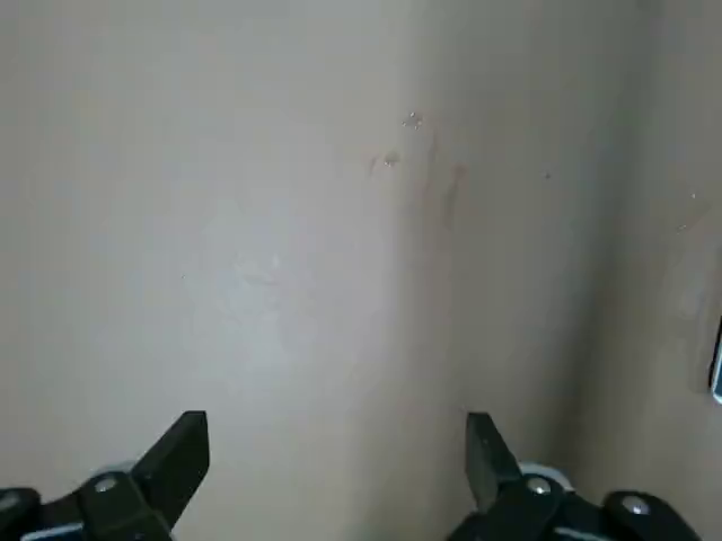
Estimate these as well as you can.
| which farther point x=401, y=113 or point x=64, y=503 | point x=401, y=113 |
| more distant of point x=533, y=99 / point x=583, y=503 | point x=533, y=99 |
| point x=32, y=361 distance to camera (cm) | 57.1 |
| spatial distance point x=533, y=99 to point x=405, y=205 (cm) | 19.3 |
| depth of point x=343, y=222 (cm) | 53.9 |
